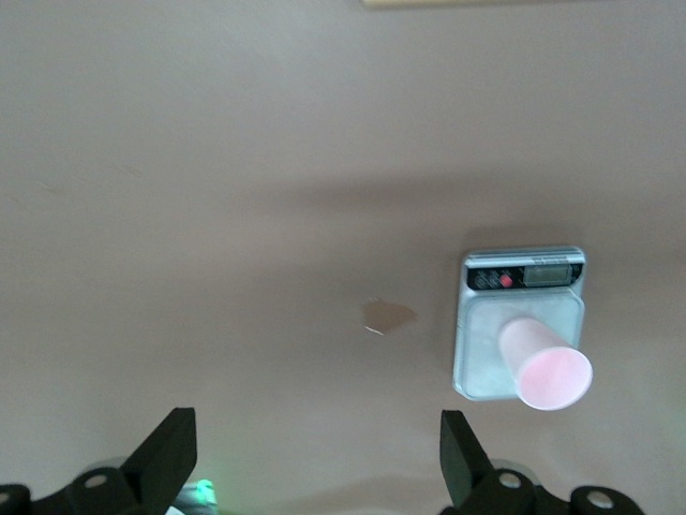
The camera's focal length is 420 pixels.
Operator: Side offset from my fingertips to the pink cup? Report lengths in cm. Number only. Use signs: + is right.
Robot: +22.2
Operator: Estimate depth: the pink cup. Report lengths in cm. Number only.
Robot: 42.7
